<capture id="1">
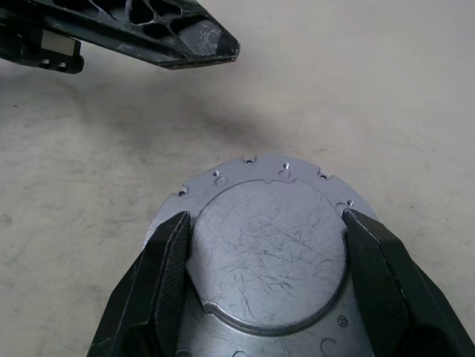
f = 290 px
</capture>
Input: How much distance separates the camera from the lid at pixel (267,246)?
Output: ~3.8 in
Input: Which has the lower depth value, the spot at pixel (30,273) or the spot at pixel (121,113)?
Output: the spot at pixel (30,273)
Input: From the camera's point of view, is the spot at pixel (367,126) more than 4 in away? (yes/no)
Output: yes
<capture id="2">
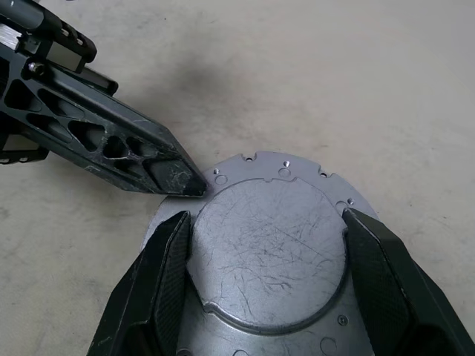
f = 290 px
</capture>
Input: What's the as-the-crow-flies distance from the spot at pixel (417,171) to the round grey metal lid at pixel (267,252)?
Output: ~3.8 in
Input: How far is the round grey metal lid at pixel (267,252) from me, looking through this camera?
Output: ~3.7 in
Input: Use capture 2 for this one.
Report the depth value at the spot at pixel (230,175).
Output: ~4.5 in
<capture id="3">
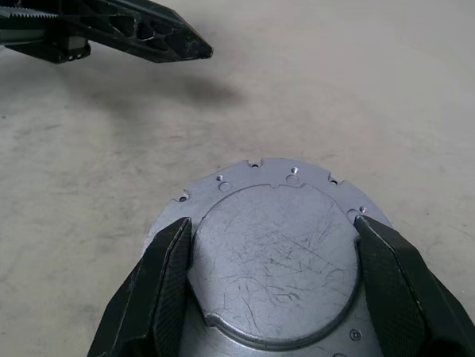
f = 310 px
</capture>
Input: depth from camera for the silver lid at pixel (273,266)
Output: ~3.7 in
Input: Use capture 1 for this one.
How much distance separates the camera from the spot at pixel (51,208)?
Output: ~5.4 in
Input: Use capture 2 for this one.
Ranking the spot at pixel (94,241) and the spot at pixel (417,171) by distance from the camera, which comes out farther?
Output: the spot at pixel (417,171)
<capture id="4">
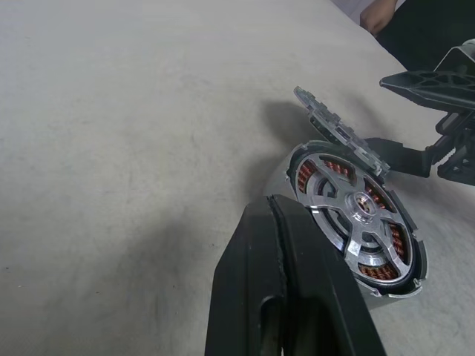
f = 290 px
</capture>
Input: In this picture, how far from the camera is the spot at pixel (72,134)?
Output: ~5.2 in
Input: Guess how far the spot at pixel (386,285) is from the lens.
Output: ~5.5 in
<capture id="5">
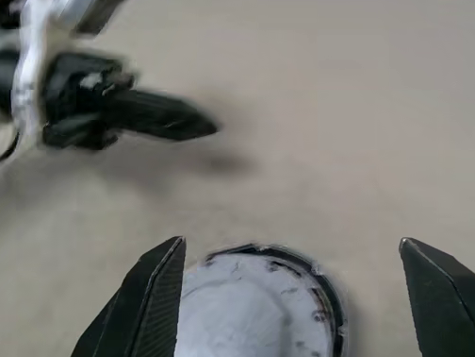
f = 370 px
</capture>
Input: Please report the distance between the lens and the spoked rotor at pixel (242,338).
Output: ~6.0 in
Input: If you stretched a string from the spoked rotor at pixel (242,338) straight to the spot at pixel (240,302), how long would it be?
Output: ~0.7 in
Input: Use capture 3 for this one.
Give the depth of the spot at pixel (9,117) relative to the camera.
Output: ~7.1 in
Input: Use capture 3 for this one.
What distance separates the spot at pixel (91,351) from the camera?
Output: ~2.4 in
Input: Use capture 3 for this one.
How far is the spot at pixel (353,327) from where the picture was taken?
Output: ~3.3 in
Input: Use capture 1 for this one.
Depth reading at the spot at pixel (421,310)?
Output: ~2.4 in
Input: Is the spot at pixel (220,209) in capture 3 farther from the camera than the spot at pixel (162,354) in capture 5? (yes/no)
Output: yes
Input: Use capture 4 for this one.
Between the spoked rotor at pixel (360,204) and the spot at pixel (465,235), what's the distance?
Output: ~6.1 in
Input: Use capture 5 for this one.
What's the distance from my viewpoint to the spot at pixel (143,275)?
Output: ~3.2 in
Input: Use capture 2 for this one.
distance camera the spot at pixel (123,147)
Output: ~4.1 in
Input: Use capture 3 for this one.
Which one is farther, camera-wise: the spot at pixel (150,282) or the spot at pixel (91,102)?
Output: the spot at pixel (91,102)
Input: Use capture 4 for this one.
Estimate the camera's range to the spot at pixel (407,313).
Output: ~6.3 in
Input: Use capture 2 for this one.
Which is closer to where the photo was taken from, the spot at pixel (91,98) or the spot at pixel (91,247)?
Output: the spot at pixel (91,98)
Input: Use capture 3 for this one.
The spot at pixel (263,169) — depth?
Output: ~4.7 in
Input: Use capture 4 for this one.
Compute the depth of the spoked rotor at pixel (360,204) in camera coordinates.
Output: ~6.3 in
